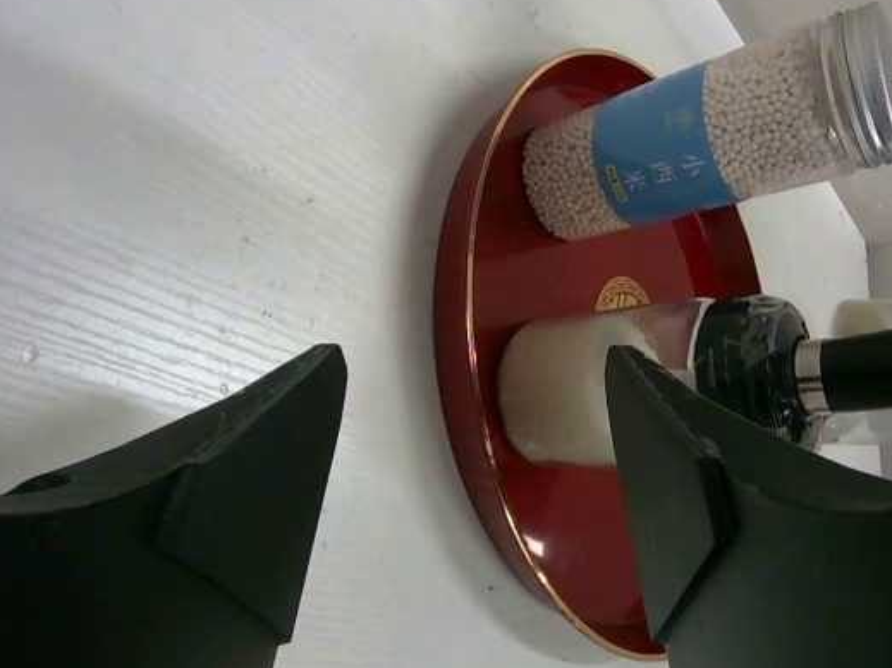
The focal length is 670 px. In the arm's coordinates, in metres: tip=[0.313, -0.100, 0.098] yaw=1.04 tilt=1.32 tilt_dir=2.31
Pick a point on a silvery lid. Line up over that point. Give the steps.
Silvery lid: pixel (879, 105)
Where the gripper would land: (264, 394)
Gap right in the picture ≈ 0.116 m
Gap up in the picture ≈ 0.093 m
Picture right, in the arm's axes = (cos(yaw), sin(yaw)) = (cos(1.04), sin(1.04)) = (0.506, 0.862)
Picture up, in the arm's axes = (-sin(yaw), cos(yaw)) = (-0.862, 0.506)
Move = gap right * picture right + gap up * picture up = 0.116 * (0.506, 0.862) + 0.093 * (-0.862, 0.506) = (-0.021, 0.147) m
Target = tip + move = (0.313, -0.100) + (-0.021, 0.147) = (0.292, 0.047) m
Distance to move = sqrt((-0.021)^2 + 0.147^2) = 0.148 m
Lined up to begin with (within 0.02 m)? 0.148 >= 0.02, so no
